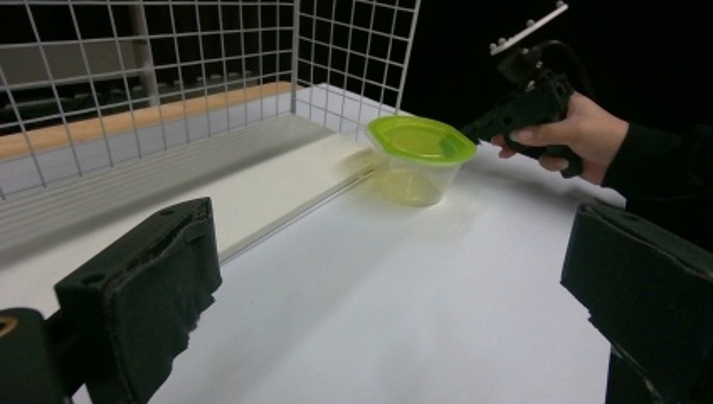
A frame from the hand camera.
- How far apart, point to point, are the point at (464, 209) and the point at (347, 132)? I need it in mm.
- roughly 190 mm
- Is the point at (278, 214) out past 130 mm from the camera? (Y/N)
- Y
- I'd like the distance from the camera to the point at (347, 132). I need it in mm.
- roughly 478 mm
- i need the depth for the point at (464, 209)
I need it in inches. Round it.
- roughly 15 in
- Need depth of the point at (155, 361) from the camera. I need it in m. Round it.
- roughly 0.07 m
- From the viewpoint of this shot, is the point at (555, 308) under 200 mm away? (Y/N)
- N
